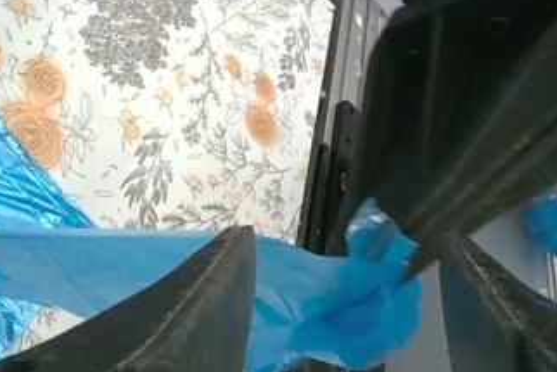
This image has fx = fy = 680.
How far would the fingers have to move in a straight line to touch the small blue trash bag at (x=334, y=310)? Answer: 1.1 inches
